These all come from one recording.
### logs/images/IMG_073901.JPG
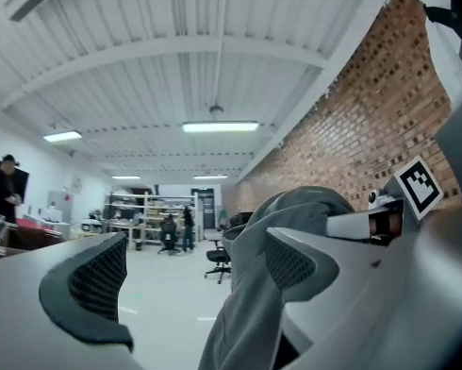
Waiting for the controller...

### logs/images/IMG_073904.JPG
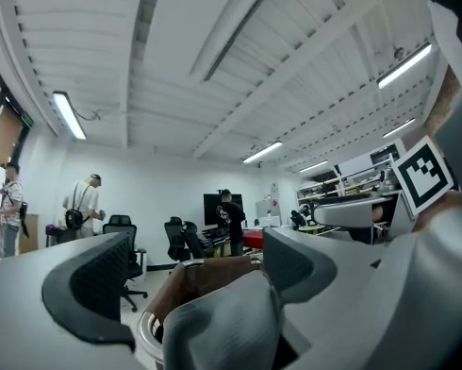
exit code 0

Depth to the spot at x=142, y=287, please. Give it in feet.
6.3
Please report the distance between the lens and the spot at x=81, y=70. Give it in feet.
2.6
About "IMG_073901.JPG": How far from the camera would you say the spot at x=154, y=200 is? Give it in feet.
15.8
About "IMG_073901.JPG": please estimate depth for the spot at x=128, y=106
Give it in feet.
5.8
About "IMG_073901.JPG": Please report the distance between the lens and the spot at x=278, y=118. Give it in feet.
8.8
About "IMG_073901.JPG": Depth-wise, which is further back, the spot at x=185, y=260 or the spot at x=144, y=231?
spot at x=144, y=231
